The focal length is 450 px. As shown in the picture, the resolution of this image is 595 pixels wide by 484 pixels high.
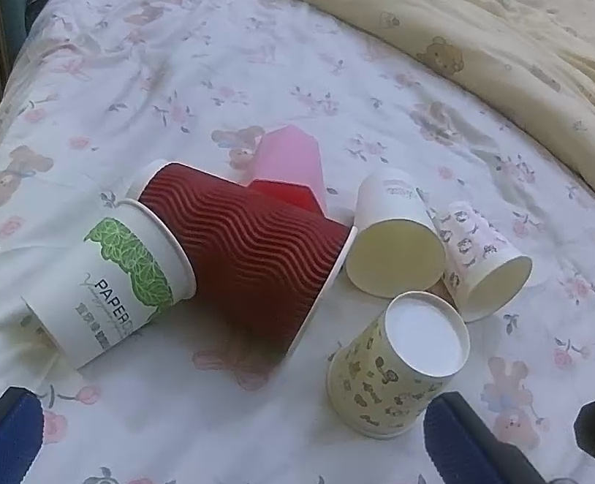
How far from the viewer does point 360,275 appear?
317mm

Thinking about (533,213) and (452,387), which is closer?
(452,387)

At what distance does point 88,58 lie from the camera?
0.425 metres

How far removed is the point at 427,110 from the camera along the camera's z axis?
0.526 m

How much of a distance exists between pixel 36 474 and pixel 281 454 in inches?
5.22

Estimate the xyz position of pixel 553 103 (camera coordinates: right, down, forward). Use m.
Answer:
(0.340, -0.181, 0.501)

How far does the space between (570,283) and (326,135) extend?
0.941ft

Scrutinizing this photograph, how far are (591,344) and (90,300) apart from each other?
404 millimetres

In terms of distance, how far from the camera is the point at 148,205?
247mm

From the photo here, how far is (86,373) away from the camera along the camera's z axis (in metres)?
0.228

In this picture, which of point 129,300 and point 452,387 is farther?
point 452,387

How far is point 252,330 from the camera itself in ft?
0.840

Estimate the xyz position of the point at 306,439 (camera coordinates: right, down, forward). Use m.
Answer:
(0.008, 0.113, 0.243)

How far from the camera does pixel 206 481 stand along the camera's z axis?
0.682ft

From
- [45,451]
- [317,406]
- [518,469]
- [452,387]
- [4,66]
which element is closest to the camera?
[518,469]

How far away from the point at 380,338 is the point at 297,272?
55 millimetres

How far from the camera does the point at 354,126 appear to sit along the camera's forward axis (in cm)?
46.6

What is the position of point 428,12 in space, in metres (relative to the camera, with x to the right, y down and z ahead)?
(0.199, -0.330, 0.573)

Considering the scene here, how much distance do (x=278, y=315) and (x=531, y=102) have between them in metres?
0.474

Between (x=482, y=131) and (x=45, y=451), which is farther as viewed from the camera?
(x=482, y=131)

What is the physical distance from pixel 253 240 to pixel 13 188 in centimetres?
19.4

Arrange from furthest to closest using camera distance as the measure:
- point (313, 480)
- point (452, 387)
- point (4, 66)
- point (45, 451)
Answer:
point (4, 66)
point (452, 387)
point (313, 480)
point (45, 451)

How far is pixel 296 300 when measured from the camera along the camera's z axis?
0.230 meters
